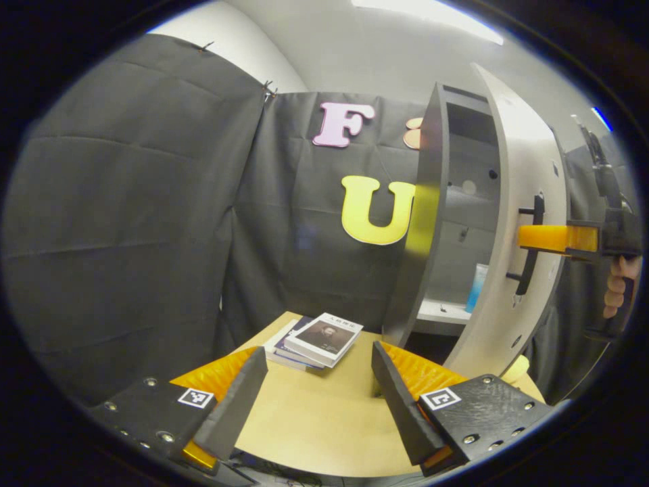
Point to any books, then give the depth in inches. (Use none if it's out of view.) (314, 339), 24.9 in
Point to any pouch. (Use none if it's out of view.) none
